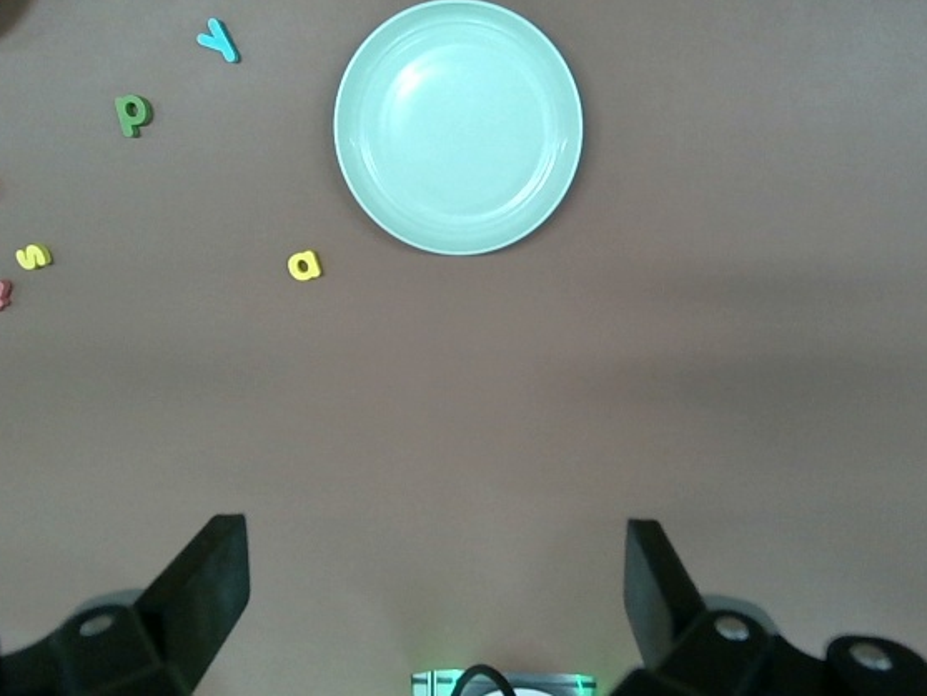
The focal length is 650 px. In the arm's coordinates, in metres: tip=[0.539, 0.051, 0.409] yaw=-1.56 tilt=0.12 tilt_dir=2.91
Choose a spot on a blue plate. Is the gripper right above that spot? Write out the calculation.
Blue plate: pixel (456, 120)
Spot straight below the gripper: (481, 257)
Offset right in the image ≈ -0.018 m
Offset up in the image ≈ 0.116 m
Image right, in the arm's axes = (cos(yaw), sin(yaw)) = (cos(-1.56), sin(-1.56)) = (0.011, -1.000)
Image up, in the arm's axes = (-sin(yaw), cos(yaw)) = (1.000, 0.011)
Move = offset right * image right + offset up * image up = -0.018 * (0.011, -1.000) + 0.116 * (1.000, 0.011) = (0.116, 0.019) m
Target = tip + move = (0.539, 0.051) + (0.116, 0.019) = (0.655, 0.070) m
Distance to move = sqrt(0.116^2 + 0.019^2) = 0.118 m
Lined up (within 0.02 m)? 0.118 >= 0.02, so no
